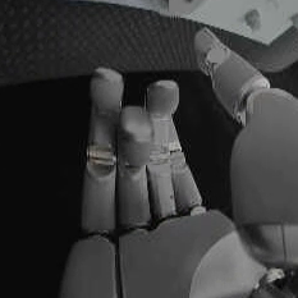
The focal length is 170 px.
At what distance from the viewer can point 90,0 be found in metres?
0.122

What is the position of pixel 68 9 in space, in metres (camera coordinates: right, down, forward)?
(-0.074, -0.086, 0.122)

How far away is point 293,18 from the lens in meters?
0.195

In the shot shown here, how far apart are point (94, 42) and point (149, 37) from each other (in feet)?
0.213

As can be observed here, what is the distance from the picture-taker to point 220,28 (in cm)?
20.3

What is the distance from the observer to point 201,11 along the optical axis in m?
0.165

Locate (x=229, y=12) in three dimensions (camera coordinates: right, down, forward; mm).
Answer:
(96, -140, 173)

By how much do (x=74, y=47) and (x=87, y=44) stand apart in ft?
0.046

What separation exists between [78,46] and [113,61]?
55 millimetres

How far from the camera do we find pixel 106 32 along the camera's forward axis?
162 millimetres

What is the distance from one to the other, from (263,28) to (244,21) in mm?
71

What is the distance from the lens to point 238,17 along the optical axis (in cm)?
18.5

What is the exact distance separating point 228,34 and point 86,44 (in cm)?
20.6

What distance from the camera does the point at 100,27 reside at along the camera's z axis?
0.152 metres

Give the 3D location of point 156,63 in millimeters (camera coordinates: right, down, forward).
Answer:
(8, -102, 249)

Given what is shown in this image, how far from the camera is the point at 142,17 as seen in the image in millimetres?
157

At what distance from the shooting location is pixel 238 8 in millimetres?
167
